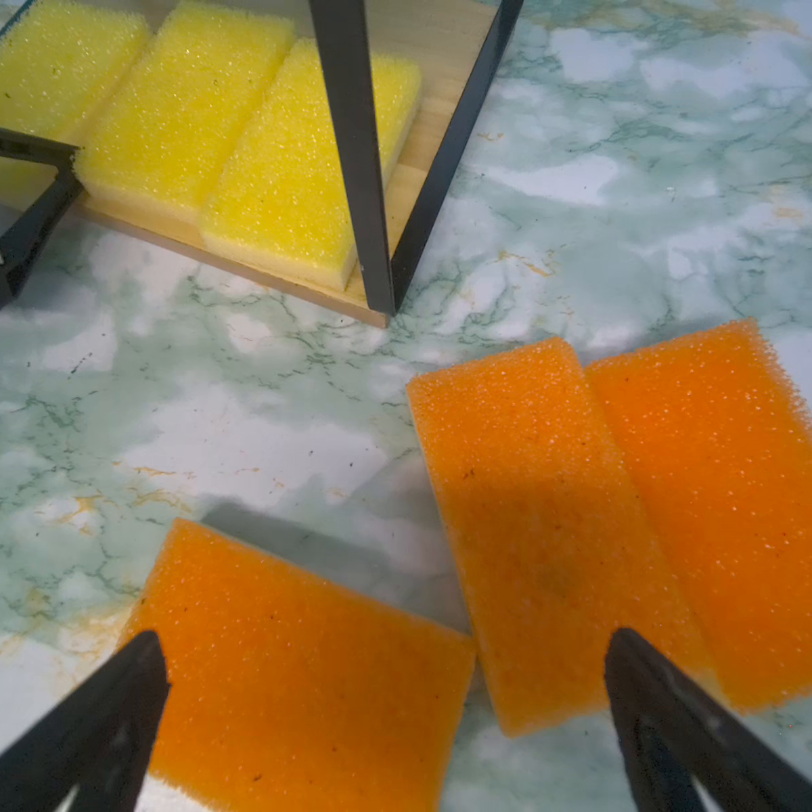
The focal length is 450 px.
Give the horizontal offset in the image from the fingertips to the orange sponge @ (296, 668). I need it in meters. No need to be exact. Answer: left: 0.03 m
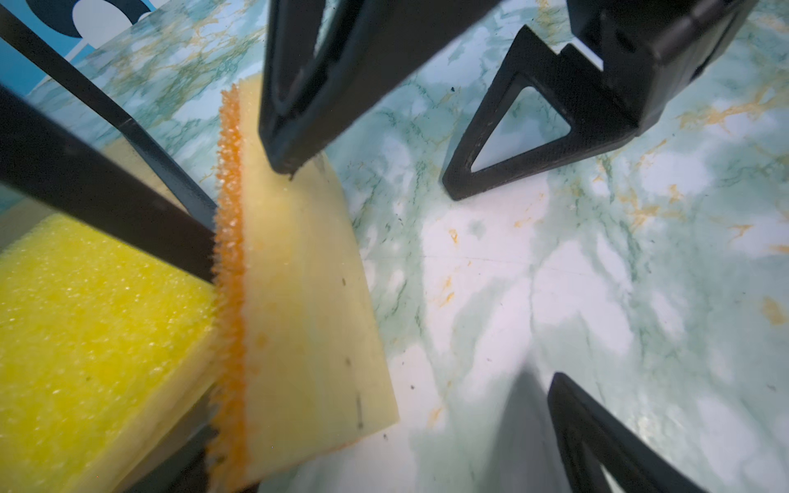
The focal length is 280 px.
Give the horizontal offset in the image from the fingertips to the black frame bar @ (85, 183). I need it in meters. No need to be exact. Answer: left: 0.06 m
